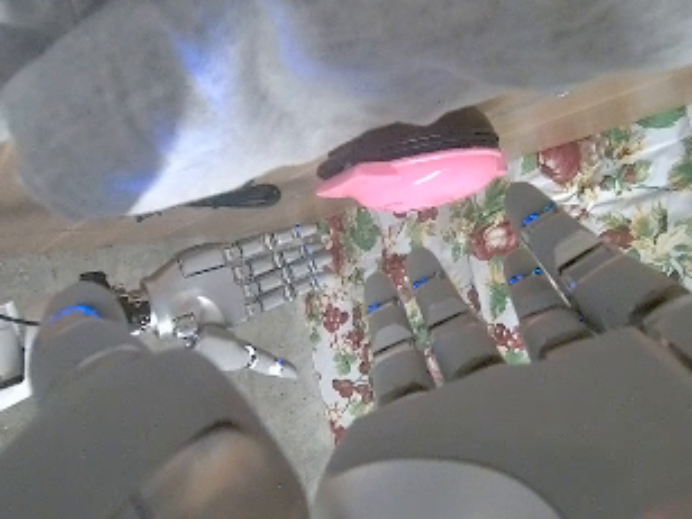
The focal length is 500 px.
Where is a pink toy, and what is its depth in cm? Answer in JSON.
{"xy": [410, 162], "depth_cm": 34.8}
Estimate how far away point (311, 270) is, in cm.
70.3
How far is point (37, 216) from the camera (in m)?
0.611
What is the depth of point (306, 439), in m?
1.237
